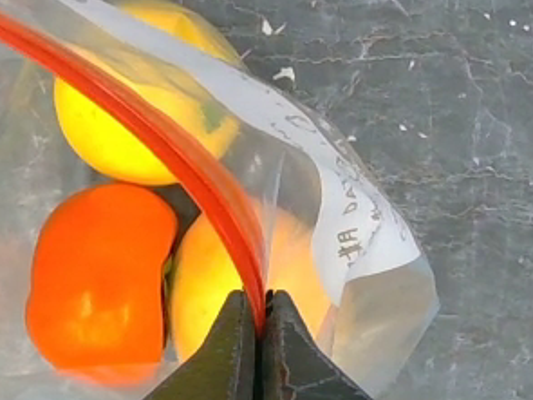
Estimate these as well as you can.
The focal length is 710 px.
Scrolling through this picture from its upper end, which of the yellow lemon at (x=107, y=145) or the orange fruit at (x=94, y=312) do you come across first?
the yellow lemon

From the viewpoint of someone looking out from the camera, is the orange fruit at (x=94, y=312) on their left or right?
left

